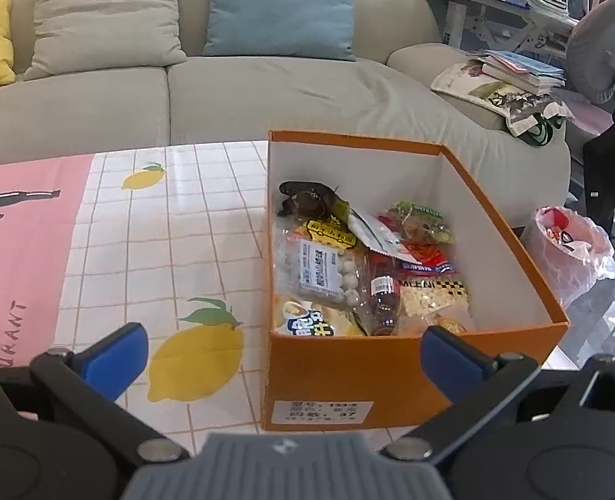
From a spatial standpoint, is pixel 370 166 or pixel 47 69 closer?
pixel 370 166

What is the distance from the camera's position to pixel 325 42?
3.675 ft

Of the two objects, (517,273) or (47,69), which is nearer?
(517,273)

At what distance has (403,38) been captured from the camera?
1.344 meters

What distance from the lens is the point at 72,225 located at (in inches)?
18.05

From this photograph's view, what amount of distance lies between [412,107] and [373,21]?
0.610 meters

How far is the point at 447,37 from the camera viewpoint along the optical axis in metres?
1.457

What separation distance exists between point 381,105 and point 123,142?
529 mm

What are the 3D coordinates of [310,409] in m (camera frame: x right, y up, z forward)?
(0.003, -0.110, 0.276)

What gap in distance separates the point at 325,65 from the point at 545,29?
73.9 cm

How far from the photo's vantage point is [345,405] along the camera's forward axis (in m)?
0.277

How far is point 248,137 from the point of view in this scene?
0.719 m

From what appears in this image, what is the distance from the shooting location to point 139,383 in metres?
0.313

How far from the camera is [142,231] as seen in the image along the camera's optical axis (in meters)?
0.465

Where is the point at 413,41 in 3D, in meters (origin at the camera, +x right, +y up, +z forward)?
(0.389, 0.746, 1.361)

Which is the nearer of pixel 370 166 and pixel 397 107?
pixel 370 166

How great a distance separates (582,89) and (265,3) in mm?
986
